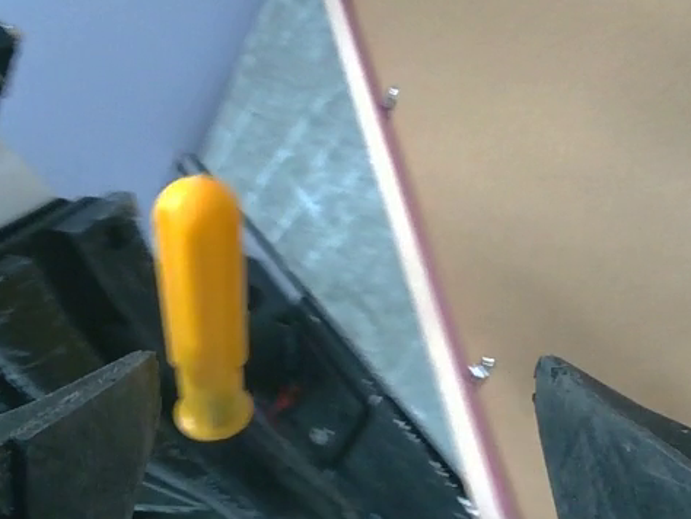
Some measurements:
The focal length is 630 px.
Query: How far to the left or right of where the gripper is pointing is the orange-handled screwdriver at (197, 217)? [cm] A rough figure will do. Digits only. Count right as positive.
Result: -3
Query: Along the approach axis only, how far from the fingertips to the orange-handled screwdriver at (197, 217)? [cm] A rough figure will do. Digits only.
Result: 1
